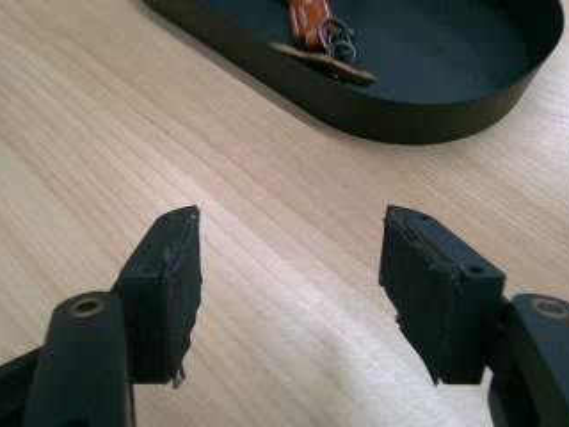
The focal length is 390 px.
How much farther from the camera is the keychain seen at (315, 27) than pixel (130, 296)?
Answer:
16.9 cm
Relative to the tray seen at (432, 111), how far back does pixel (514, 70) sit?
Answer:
4.4 cm
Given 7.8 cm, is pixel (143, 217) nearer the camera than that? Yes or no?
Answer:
no
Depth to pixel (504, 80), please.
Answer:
22.3 cm
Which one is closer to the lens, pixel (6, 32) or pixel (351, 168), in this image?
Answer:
pixel (351, 168)
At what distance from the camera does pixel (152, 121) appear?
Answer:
21.3 cm
